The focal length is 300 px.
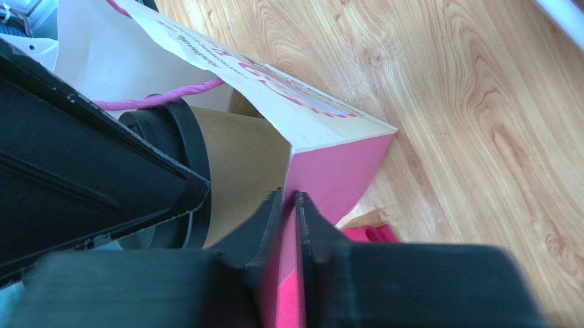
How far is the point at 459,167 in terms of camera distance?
0.345 metres

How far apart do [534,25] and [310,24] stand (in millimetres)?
251

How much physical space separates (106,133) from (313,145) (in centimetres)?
8.4

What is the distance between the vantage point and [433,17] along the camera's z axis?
1.122 feet

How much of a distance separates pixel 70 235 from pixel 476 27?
1.326 ft

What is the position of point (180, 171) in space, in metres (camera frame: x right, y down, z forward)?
(-0.041, 0.003, 0.113)

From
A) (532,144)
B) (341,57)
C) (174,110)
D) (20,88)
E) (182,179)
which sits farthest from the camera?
(341,57)

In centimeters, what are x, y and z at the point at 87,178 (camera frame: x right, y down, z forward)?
(-6.1, 0.5, 8.9)

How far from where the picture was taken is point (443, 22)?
33.9cm

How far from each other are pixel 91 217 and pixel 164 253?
0.075 metres

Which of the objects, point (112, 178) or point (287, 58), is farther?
point (287, 58)

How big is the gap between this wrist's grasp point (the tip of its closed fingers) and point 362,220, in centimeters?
27.1

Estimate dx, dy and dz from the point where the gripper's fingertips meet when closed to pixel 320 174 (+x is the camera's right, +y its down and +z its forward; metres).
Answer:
(0.019, -0.010, 0.017)

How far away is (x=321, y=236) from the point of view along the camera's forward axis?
8.8cm

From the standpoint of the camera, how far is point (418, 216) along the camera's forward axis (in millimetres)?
367

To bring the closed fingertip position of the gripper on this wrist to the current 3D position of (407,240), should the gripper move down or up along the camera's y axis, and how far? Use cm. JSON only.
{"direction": "down", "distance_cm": 8.2}

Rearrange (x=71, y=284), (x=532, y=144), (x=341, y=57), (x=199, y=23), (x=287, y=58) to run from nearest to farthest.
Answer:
(x=71, y=284) < (x=532, y=144) < (x=341, y=57) < (x=287, y=58) < (x=199, y=23)

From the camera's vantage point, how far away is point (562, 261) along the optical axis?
0.314 m

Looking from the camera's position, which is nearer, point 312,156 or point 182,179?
point 182,179

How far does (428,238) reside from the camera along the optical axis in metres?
0.364

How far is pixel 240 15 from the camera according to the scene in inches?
17.36

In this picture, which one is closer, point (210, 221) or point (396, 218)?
point (210, 221)

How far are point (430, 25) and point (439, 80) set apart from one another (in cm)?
6.5

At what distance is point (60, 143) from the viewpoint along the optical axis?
0.083 m

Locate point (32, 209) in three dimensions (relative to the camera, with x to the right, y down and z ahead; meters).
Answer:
(-0.070, 0.013, 0.079)

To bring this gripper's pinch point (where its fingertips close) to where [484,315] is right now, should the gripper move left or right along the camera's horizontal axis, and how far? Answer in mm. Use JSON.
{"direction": "right", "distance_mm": 20}

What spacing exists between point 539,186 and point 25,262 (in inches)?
16.46
